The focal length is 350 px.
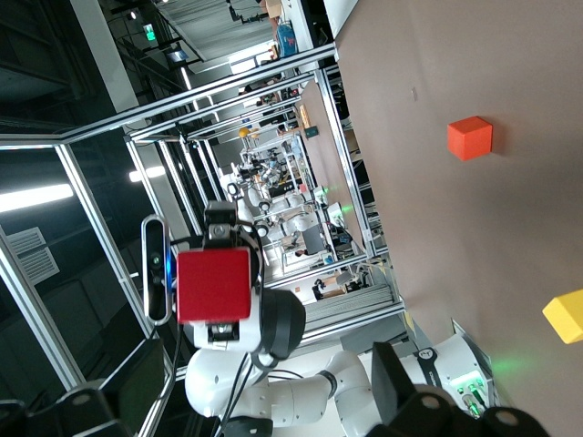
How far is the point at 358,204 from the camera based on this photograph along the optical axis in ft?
7.28

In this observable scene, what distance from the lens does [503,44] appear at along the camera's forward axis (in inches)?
18.46

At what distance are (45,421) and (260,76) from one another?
1.41 meters

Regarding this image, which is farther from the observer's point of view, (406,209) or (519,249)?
(406,209)

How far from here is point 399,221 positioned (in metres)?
1.28

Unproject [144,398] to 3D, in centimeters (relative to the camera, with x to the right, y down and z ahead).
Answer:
(-5.6, 6.7, 13.1)

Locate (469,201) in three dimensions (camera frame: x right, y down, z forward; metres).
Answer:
(0.353, -0.037, 0.705)

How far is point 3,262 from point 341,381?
3.192 ft

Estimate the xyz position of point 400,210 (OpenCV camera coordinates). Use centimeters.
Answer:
(36.9, -3.2, 122.3)

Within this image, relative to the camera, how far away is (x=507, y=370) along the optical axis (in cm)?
77.7

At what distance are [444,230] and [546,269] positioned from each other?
349 millimetres

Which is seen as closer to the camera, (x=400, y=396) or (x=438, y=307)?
(x=400, y=396)

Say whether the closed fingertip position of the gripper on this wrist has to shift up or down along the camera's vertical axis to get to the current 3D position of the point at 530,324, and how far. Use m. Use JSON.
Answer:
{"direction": "down", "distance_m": 0.127}

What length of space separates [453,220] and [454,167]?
5.79 inches

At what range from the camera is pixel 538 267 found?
0.55 meters

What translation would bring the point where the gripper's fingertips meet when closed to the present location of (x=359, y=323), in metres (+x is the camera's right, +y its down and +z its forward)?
(0.324, 0.436, 1.518)

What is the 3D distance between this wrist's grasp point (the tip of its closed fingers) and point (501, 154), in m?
0.54

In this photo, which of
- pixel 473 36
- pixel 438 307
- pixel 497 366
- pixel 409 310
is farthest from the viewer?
pixel 409 310

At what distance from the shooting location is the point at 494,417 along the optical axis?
0.10 m

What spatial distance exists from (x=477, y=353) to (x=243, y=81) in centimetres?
122.4

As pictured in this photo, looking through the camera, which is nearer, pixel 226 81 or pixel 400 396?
pixel 400 396

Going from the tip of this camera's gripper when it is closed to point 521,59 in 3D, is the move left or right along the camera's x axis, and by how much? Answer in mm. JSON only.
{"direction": "right", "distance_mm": 301}

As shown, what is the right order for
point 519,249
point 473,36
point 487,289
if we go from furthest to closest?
point 487,289
point 519,249
point 473,36

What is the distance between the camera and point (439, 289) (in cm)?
106.5

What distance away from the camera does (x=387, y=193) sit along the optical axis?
1.31 m

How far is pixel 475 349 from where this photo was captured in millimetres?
933

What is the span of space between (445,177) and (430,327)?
0.75 metres
